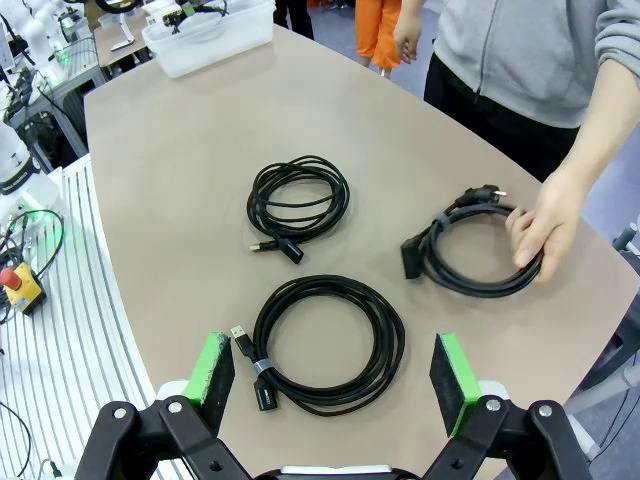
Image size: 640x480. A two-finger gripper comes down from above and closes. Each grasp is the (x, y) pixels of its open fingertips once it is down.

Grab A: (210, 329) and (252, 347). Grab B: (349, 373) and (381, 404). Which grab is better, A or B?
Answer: B

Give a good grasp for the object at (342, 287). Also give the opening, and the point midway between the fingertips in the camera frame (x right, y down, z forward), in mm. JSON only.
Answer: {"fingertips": [[361, 335], [409, 322]], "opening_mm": 54, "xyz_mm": [69, 86, 377]}

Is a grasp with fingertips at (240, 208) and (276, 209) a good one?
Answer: Yes

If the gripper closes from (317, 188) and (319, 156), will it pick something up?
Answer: Yes

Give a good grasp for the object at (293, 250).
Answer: [[242, 205], [276, 207]]

